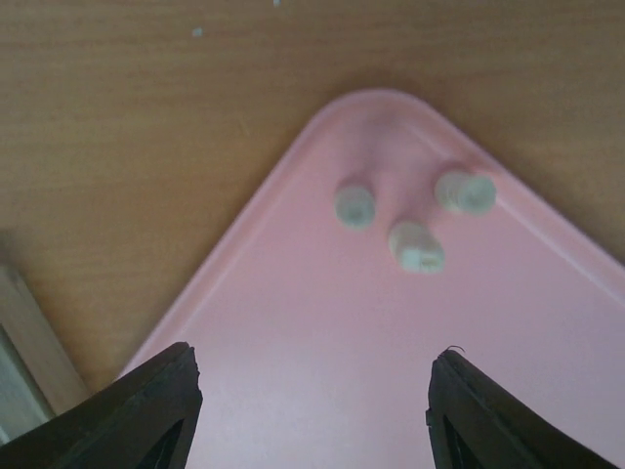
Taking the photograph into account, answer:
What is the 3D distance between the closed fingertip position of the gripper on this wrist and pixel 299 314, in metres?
0.08

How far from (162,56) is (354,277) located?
127mm

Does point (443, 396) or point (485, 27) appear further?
point (485, 27)

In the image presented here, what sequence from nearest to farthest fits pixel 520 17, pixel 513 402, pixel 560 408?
pixel 513 402 < pixel 520 17 < pixel 560 408

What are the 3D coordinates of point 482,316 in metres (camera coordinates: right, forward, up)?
(0.075, 0.168, -0.036)

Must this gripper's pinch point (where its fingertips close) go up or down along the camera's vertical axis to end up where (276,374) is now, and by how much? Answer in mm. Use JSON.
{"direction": "down", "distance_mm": 32}

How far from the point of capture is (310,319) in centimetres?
17.4

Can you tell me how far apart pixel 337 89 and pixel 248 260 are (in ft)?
0.27

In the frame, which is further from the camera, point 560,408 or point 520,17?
point 560,408

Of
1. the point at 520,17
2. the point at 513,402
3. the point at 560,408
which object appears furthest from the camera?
the point at 560,408

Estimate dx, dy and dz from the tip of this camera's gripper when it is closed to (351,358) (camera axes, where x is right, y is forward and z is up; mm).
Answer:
(16, 80, -23)

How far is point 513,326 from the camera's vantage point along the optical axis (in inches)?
6.62

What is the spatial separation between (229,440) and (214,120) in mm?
152

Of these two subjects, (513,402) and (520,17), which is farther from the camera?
(520,17)

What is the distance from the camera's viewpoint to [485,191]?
0.426 ft

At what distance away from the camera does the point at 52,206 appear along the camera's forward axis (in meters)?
0.18

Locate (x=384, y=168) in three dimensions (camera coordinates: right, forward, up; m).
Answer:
(0.030, 0.161, 0.028)

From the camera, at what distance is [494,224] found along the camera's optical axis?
0.530ft

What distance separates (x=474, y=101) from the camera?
6.19 inches

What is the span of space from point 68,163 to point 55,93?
1.22 inches

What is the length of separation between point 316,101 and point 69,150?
0.11 meters

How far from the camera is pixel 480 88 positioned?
0.16 metres

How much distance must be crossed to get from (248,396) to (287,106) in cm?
13.5

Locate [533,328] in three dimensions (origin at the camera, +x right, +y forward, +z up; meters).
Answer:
(0.098, 0.168, -0.042)

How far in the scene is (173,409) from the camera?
80 millimetres

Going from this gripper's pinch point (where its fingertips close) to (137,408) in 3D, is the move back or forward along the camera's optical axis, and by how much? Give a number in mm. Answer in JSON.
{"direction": "back", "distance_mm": 31}

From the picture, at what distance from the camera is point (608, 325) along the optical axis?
0.17 metres
